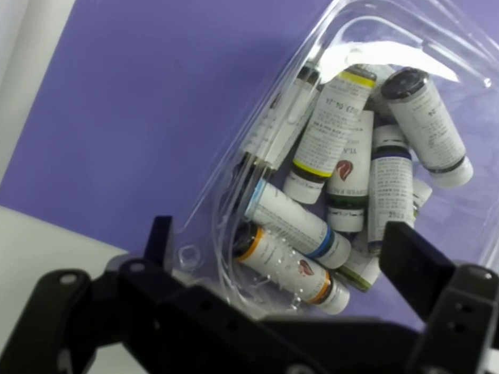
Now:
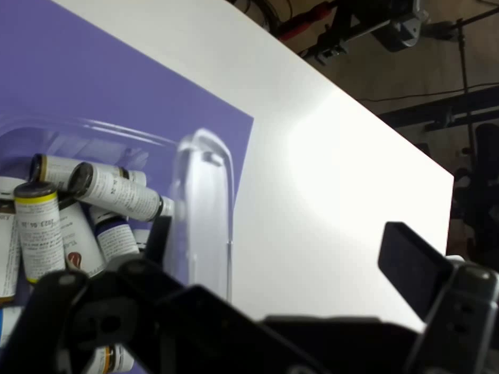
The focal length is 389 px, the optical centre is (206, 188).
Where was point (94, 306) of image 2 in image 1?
on the gripper
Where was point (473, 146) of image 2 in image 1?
out of view
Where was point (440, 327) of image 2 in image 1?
on the gripper
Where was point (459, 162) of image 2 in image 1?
out of view
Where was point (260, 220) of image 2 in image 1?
out of view
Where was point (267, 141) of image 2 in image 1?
out of view
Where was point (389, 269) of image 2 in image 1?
on the gripper
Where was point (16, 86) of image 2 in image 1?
out of view
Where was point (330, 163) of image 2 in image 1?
out of view
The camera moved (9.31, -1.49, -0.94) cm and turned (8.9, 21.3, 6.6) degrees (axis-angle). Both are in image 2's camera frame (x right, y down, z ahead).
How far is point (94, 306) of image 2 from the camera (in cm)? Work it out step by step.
Match in image 1: it moves with the camera, so can't triangulate
Estimated depth ≈ 10.8 cm
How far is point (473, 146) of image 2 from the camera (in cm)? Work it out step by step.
Match in image 1: out of view, so can't triangulate
Estimated depth ≈ 159.8 cm
